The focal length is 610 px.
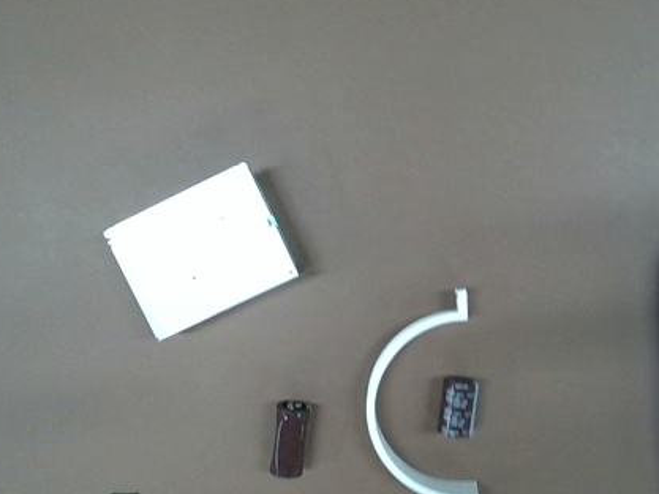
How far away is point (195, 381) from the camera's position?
1.776ft

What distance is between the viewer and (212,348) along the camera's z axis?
1.767 feet

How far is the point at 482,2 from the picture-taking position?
19.91 inches

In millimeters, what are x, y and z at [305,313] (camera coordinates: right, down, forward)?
(-20, 58, 529)

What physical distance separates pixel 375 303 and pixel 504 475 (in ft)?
0.629

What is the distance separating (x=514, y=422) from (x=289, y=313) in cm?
21.7

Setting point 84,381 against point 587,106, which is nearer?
point 587,106

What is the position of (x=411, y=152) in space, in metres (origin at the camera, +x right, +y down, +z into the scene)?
(0.069, -0.078, 0.515)

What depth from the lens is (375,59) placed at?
516 millimetres

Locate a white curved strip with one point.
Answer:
[375,407]

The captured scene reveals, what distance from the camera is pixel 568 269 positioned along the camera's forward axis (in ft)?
1.661

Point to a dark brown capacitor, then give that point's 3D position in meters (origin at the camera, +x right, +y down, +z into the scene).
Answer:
(294, 439), at (-0.029, 0.163, 0.509)

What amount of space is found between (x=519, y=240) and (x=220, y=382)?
286 millimetres

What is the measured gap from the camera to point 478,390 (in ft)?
1.638

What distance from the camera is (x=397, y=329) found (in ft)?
1.713

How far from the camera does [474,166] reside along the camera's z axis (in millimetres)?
511

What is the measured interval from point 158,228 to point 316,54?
0.192m

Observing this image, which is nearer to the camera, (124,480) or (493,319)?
(493,319)

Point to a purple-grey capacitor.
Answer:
[459,403]

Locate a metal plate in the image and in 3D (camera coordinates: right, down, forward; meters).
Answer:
(203, 248), at (-0.100, 0.002, 0.495)
